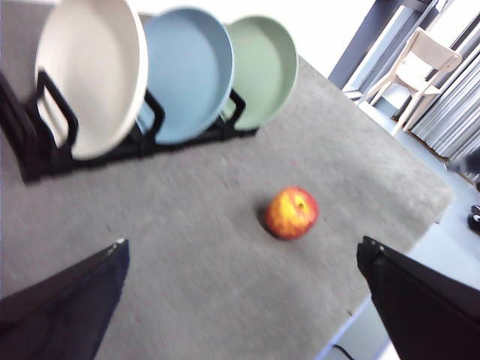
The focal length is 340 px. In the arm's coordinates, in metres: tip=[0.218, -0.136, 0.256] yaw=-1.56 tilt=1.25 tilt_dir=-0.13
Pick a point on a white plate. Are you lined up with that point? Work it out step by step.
White plate: pixel (93, 72)
Where the gripper would land if lowered vertically: below the image
Gap right in the image ~ -0.155 m
Gap up in the image ~ 0.346 m
Image right, in the arm's axes = (cos(yaw), sin(yaw)) = (cos(-1.56), sin(-1.56)) = (0.011, -1.000)
Image up, in the arm's axes = (-sin(yaw), cos(yaw)) = (1.000, 0.011)
Move = gap right * image right + gap up * image up = -0.155 * (0.011, -1.000) + 0.346 * (1.000, 0.011) = (0.344, 0.159) m
Goal = tip + move = (0.218, -0.136) + (0.344, 0.159) = (0.562, 0.023) m
Length of the move = sqrt(0.344**2 + 0.159**2) = 0.379 m
Lined up (within 0.02 m)? 0.379 >= 0.02, so no
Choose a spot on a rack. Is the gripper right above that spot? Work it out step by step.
Rack: pixel (45, 149)
Where the gripper would land if lowered vertically: below the image
Gap right in the image ~ -0.173 m
Gap up in the image ~ 0.254 m
Image right, in the arm's axes = (cos(yaw), sin(yaw)) = (cos(-1.56), sin(-1.56)) = (0.011, -1.000)
Image up, in the arm's axes = (-sin(yaw), cos(yaw)) = (1.000, 0.011)
Move = gap right * image right + gap up * image up = -0.173 * (0.011, -1.000) + 0.254 * (1.000, 0.011) = (0.252, 0.176) m
Goal = tip + move = (0.218, -0.136) + (0.252, 0.176) = (0.470, 0.040) m
Length of the move = sqrt(0.252**2 + 0.176**2) = 0.307 m
Lined up (within 0.02 m)? 0.307 >= 0.02, so no
